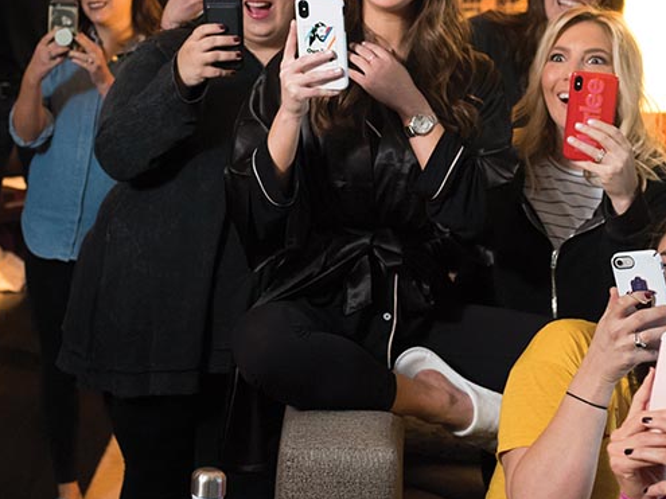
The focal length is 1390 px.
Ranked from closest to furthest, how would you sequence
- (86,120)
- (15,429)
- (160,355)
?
(160,355) < (86,120) < (15,429)

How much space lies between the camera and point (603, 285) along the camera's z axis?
2.76 meters

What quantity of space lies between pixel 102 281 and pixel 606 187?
1.02 m

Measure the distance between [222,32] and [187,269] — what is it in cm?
48

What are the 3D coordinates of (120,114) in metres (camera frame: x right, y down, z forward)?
(-0.42, -0.27, 2.74)

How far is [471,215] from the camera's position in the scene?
270cm

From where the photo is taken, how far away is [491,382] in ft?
9.43

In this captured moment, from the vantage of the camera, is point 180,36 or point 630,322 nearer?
point 630,322

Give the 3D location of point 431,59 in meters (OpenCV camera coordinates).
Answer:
(0.20, -0.38, 2.81)

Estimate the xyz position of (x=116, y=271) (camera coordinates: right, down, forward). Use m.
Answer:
(-0.43, 0.04, 2.75)

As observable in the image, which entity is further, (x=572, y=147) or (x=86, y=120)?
(x=86, y=120)

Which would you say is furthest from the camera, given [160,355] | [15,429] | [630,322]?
[15,429]

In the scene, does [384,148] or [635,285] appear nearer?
[635,285]

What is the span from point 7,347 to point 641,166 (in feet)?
9.55

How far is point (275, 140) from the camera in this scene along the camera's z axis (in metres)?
2.63

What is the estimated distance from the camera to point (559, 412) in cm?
207

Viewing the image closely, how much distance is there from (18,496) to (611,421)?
211cm

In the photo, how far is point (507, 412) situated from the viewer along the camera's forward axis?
221cm

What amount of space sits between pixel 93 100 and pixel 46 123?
135 millimetres

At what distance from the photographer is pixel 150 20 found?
3.72m

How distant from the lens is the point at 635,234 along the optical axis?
2.73m

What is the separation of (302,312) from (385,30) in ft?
1.99

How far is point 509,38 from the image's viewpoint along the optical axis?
376 centimetres
